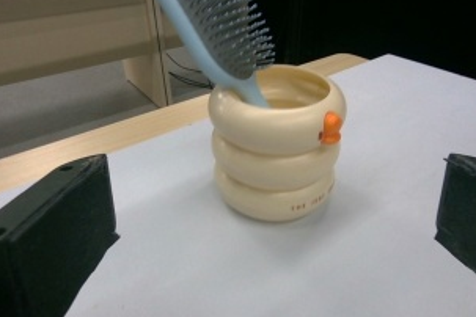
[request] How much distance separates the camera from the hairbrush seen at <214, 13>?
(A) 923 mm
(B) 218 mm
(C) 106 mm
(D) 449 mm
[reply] (B) 218 mm
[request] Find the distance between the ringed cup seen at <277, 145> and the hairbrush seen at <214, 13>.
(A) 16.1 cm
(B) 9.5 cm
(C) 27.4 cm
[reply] (B) 9.5 cm
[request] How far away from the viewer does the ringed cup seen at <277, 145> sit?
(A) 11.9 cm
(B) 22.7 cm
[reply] (B) 22.7 cm
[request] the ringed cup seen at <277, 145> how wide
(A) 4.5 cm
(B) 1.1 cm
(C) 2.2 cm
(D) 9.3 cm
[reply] (D) 9.3 cm
